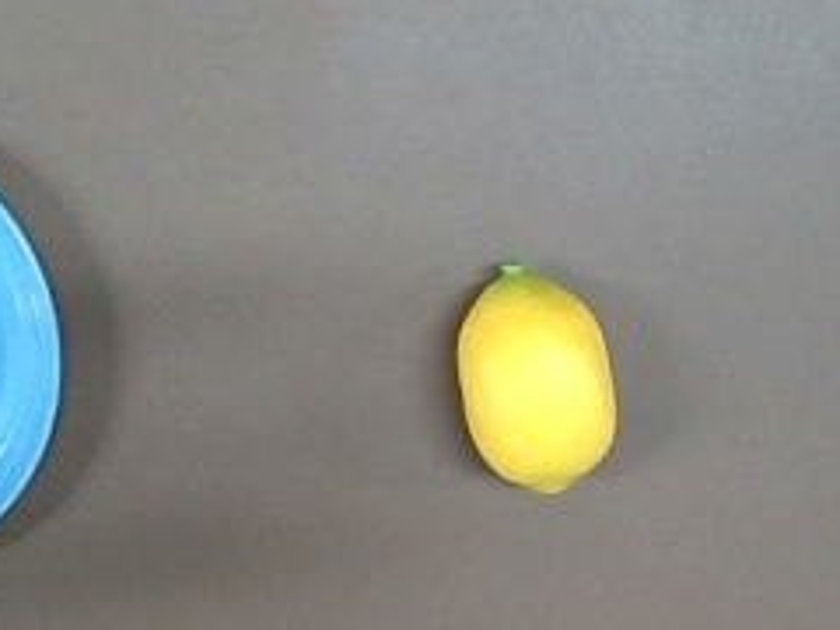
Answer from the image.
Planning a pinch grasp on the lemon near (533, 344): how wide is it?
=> 5.9 centimetres.
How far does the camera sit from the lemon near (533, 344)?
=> 52.0 centimetres.
